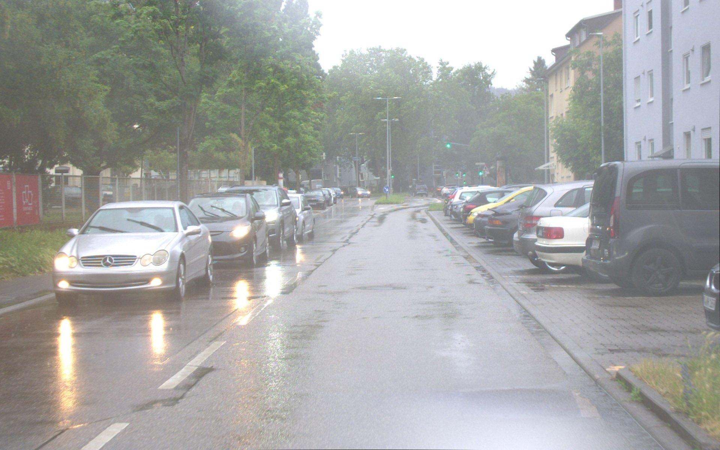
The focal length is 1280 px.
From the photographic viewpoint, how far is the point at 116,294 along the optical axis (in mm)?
17411

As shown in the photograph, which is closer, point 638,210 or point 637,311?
point 637,311

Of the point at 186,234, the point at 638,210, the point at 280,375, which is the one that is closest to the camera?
the point at 280,375

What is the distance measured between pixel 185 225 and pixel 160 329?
1.66 metres

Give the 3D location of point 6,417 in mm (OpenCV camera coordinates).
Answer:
(-2309, 1285, 8450)

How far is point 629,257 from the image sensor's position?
54.5 ft

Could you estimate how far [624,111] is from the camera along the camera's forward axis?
62.7 meters

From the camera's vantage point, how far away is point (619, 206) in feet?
54.9

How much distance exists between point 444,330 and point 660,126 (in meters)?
40.9

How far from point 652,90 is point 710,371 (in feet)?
154

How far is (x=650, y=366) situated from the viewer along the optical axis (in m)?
9.38

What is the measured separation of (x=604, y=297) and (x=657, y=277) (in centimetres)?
92

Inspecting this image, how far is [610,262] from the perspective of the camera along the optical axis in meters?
16.8

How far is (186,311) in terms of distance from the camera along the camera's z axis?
17015mm

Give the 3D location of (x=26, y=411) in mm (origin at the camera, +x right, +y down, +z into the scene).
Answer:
(-2221, 1272, 8617)

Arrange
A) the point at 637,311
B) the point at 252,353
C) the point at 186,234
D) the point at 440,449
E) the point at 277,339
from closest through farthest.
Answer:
the point at 440,449
the point at 252,353
the point at 277,339
the point at 637,311
the point at 186,234

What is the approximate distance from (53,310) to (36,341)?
1.71ft

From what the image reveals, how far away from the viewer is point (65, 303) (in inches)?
683

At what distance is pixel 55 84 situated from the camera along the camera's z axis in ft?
119

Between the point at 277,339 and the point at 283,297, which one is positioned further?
the point at 283,297

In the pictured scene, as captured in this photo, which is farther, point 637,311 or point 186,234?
point 186,234

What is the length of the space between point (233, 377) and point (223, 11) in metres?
28.2

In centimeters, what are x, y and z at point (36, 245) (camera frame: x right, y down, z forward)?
(-584, 45, 2342)
